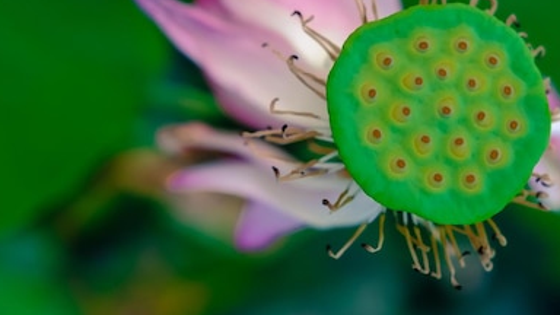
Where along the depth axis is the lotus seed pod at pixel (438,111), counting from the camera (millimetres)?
311 mm
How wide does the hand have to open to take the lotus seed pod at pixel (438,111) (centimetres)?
4.8 cm
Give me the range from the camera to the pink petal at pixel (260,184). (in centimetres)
33.4 cm
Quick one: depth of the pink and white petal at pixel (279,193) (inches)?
13.2 in
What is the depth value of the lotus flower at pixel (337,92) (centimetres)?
30.8 cm
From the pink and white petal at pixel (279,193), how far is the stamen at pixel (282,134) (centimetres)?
1.3 cm
